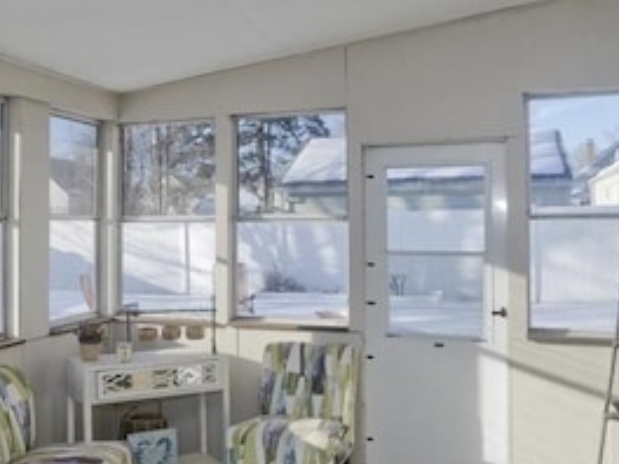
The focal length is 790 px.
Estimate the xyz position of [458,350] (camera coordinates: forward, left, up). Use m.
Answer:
(4.57, -0.77, -0.65)

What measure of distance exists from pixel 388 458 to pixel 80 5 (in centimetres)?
297

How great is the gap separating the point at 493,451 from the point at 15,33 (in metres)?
3.27

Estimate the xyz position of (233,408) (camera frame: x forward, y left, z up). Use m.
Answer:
(4.75, 0.47, -1.06)

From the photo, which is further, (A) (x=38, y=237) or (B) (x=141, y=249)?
(B) (x=141, y=249)

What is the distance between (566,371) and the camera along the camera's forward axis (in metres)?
4.41

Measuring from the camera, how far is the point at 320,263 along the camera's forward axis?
190 inches

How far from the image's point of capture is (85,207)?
15.7ft

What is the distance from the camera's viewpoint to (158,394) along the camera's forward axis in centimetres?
416

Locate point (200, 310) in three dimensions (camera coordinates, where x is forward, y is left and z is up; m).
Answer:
(4.93, 0.69, -0.49)

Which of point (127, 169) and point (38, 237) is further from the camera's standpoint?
point (127, 169)

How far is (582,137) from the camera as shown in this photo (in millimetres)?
4501

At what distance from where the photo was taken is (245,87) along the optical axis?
4825mm

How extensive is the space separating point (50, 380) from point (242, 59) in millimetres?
2153

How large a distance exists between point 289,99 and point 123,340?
1.75 m

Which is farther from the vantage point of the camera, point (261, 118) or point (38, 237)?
point (261, 118)

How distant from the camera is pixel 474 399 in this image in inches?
179

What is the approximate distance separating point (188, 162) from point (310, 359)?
1.47 meters

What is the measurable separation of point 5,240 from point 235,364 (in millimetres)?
1591

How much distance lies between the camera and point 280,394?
174 inches

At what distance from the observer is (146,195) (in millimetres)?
5040
